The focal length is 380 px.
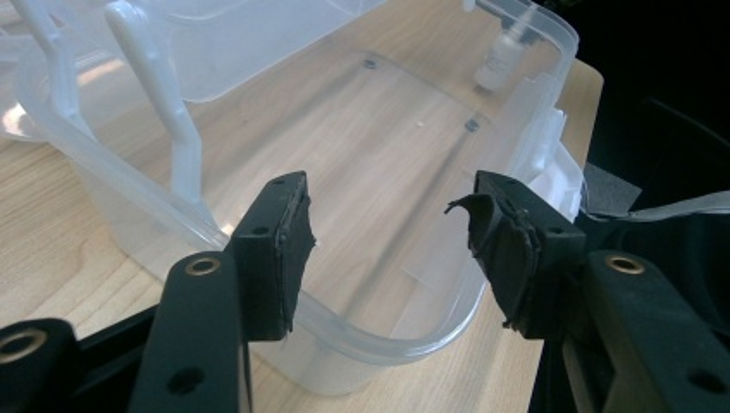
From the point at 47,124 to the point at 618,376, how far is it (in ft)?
0.57

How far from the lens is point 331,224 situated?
252 mm

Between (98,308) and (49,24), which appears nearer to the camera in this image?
(49,24)

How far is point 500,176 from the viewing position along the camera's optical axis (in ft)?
0.35

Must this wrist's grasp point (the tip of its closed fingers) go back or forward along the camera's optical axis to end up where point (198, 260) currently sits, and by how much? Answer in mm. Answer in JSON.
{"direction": "back", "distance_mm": 37}

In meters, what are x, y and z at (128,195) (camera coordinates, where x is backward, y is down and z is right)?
(-0.126, -0.004, -0.080)

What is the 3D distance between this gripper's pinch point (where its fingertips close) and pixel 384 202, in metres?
0.17

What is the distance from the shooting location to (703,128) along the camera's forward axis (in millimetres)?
437

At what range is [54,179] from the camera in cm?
22.0

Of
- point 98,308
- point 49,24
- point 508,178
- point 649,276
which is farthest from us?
point 98,308

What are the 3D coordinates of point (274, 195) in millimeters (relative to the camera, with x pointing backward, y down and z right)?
(-96, -3, -23)

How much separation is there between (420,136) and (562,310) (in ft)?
0.88

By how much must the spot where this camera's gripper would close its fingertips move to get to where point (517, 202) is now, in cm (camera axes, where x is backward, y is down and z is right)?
(2.1, -0.3, 2.7)

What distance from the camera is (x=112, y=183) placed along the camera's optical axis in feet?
0.41

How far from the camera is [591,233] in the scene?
34.0 centimetres

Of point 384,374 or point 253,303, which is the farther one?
point 384,374

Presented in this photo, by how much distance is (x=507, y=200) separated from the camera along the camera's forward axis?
9.3 centimetres

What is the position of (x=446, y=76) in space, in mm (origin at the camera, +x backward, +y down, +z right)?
(-406, -142, 89)

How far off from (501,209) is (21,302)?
0.730ft

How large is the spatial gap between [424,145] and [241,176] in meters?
0.16

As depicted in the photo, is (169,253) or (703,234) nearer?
(169,253)

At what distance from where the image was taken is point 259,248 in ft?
0.25

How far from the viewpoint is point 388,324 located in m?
0.22

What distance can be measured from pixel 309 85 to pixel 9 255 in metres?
0.24

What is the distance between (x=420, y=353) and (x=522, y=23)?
31.1 cm

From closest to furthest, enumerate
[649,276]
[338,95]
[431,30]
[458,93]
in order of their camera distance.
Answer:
[649,276], [338,95], [458,93], [431,30]

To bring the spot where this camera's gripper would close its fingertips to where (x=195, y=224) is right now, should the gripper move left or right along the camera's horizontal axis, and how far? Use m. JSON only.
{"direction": "left", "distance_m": 0.064}
